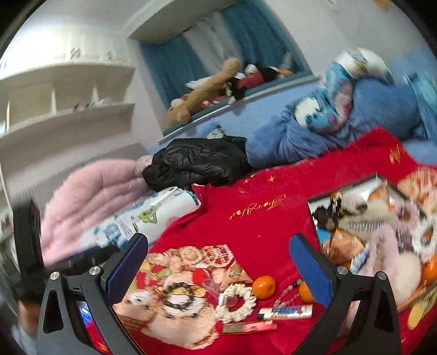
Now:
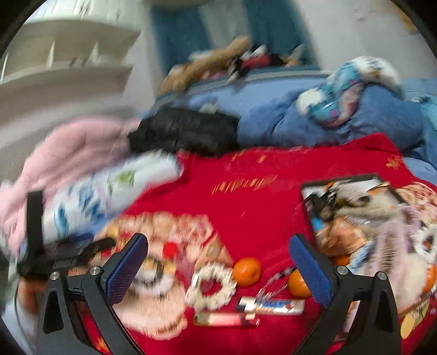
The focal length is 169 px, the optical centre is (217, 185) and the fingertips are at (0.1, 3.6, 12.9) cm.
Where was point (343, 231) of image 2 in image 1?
[341, 242]
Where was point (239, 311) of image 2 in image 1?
[260, 319]
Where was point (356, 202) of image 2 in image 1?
[354, 211]
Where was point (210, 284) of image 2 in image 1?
[235, 300]
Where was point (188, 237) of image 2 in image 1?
[212, 263]
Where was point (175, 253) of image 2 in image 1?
[203, 278]
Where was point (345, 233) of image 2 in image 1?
[342, 244]
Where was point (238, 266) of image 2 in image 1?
[256, 282]
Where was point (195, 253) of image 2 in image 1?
[220, 276]
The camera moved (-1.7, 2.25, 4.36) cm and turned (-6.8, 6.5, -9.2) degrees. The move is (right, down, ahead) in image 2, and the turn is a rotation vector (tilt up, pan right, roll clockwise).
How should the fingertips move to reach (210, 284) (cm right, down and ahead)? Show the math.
Match in image 1: (235, 300)
Lens distortion: too large to triangulate
Depth by eye: about 20.7 cm
Right of the camera: about -1.0 cm
Down from the camera: about 13.7 cm
Offset = (right, down, depth) - fingertips = (-1.0, 13.7, 20.7) - (0.1, 3.6, 12.9) = (-1.1, 10.1, 7.8) cm
Between the fingers? no
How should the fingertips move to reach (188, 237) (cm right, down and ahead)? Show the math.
Match in image 1: (212, 263)
Lens distortion: small
With the camera's turn undone = (212, 263) rotated by (6.8, -6.5, 9.2) degrees = (183, 238)
Disparity in x = 183 - 188 = -5 px, too small to triangulate
Depth by eye: about 32.3 cm
Right of the camera: about -6.0 cm
Down from the camera: about 10.4 cm
Offset = (right, down, depth) - fingertips = (-6.0, 10.4, 32.3) - (0.1, 3.6, 12.9) = (-6.1, 6.8, 19.4) cm
Between the fingers? no
